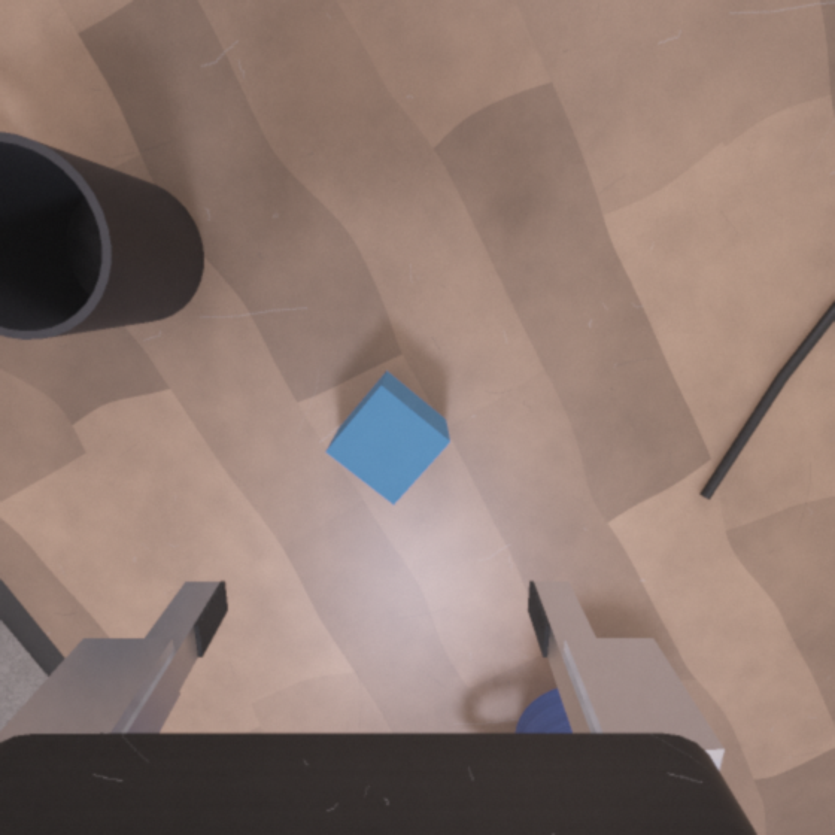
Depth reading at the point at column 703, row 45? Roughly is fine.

About 24 cm

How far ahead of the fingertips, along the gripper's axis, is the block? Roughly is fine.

About 10 cm

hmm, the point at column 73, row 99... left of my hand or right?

Left

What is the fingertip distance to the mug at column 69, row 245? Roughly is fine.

About 23 cm

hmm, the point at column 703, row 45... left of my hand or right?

Right

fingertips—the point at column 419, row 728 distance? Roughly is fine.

About 23 cm

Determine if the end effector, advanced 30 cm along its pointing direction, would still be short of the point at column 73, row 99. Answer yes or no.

No

